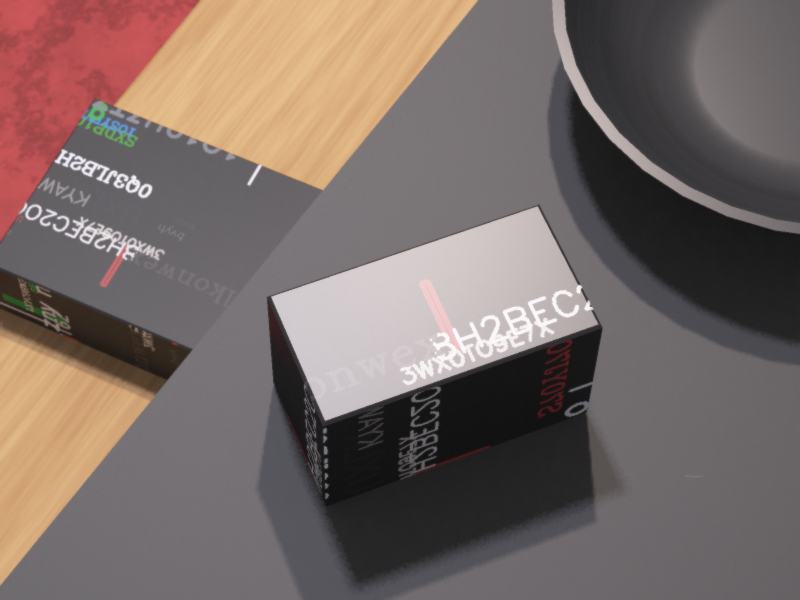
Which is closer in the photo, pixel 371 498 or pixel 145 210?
pixel 371 498

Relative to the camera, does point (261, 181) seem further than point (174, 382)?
Yes

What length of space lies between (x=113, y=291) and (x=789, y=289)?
1.349 ft

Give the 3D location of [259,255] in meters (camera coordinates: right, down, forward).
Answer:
(-0.057, -0.018, 0.913)

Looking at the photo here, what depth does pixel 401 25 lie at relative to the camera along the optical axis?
101.9 centimetres

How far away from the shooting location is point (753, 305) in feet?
1.800

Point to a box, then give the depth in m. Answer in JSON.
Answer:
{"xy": [433, 353], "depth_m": 0.492}

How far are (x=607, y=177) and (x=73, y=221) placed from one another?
40.0 centimetres

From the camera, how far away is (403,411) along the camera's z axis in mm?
493

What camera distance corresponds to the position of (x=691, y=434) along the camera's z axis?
0.531m

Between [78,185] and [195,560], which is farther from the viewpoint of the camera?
[78,185]

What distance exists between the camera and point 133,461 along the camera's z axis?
1.723ft

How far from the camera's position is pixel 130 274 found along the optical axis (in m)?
0.908

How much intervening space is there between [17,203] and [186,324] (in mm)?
1102

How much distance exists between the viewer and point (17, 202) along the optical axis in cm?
196.7

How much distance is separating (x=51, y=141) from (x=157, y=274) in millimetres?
1119

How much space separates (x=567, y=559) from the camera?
514 millimetres

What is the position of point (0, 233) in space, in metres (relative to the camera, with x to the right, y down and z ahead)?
(-0.347, -0.058, 1.950)
